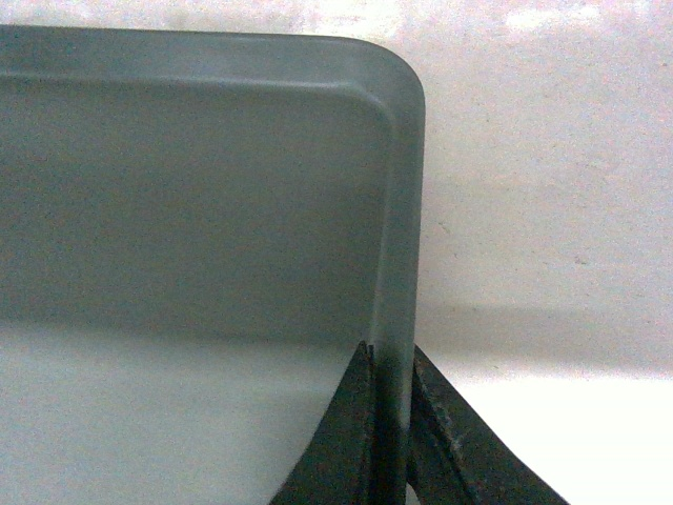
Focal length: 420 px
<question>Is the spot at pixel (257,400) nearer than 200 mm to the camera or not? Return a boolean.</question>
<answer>true</answer>
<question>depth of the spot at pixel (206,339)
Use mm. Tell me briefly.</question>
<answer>That's 110 mm.</answer>
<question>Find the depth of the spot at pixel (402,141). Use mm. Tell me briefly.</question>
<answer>About 135 mm from the camera.</answer>
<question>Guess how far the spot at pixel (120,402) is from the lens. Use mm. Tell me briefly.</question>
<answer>Roughly 103 mm from the viewpoint.</answer>
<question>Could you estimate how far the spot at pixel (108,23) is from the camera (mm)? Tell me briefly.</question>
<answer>Approximately 195 mm.</answer>
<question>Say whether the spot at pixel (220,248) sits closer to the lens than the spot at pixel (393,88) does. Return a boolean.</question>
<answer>true</answer>
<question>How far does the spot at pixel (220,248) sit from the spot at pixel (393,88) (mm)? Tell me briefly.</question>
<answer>Estimated: 84 mm.</answer>
